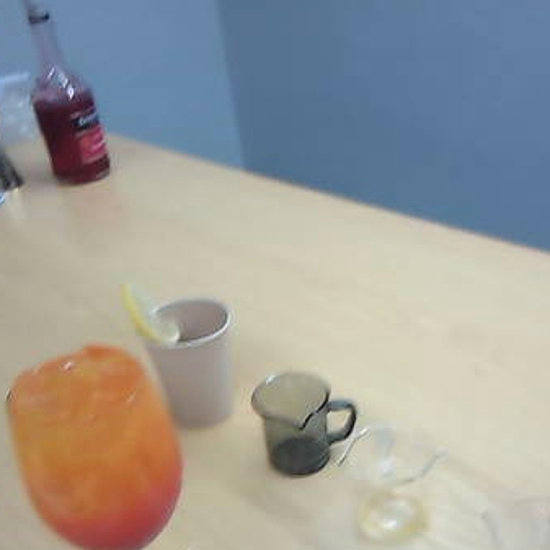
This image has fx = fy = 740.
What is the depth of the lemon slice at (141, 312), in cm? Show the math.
Actual span ≈ 5.6 cm
Opposite edges: (123, 295), (174, 344)
Span in pixels = √((174 - 123)² + (344 - 295)²) = 71 px
Distance = focal length × actual span / span in pixels = 740 × 5.6 / 71 = 58.4 cm
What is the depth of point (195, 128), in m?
2.074
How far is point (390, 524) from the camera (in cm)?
52.3
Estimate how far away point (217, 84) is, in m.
2.086
